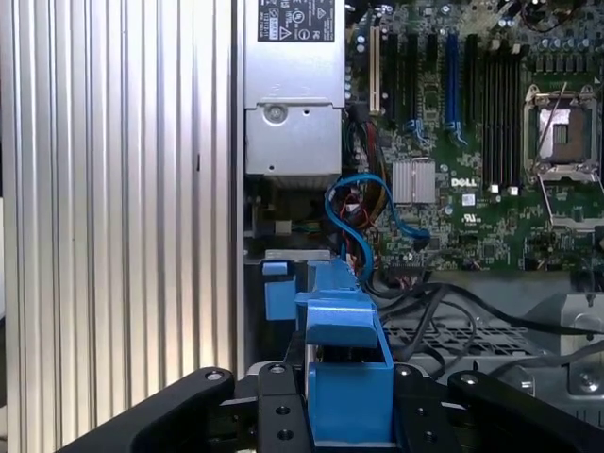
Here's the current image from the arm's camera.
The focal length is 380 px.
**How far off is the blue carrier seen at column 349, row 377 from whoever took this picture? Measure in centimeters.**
Around 10 cm.

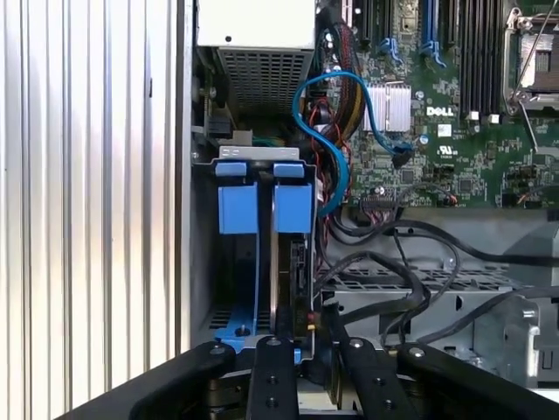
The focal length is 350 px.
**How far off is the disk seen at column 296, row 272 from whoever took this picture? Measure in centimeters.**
Around 20 cm.

